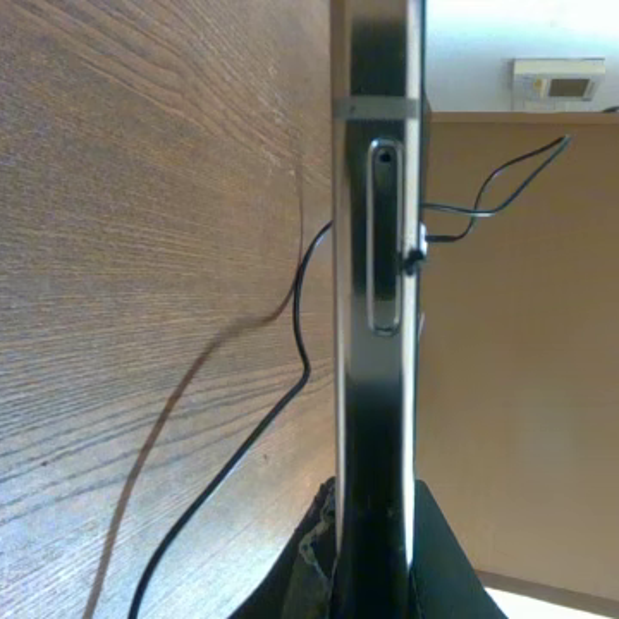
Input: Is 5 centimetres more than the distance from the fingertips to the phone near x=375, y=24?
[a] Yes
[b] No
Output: b
